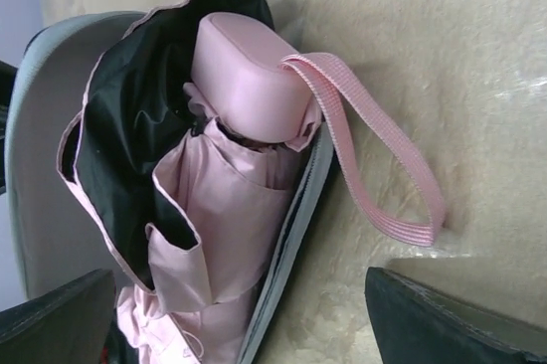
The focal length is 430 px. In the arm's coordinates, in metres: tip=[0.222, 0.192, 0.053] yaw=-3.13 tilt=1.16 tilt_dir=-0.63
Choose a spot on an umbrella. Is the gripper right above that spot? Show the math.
Umbrella: at (227, 190)
Spot straight below the gripper: (236, 271)
Error right in the image ≈ -0.002 m
Error up in the image ≈ 0.028 m
Image right, in the arm's axes = (cos(yaw), sin(yaw)) = (cos(-3.13), sin(-3.13)) = (-1.000, -0.012)
Image up, in the arm's axes = (-sin(yaw), cos(yaw)) = (0.012, -1.000)
Move = error right · image right + error up · image up = -0.002 · (-1.000, -0.012) + 0.028 · (0.012, -1.000) = (0.002, -0.028) m
Goal = tip + move = (0.222, 0.192) + (0.002, -0.028) = (0.224, 0.164) m
Distance to move = √(0.002² + (-0.028)²) = 0.028 m
Lined up (within 0.02 m)? 0.028 ≥ 0.02, so no
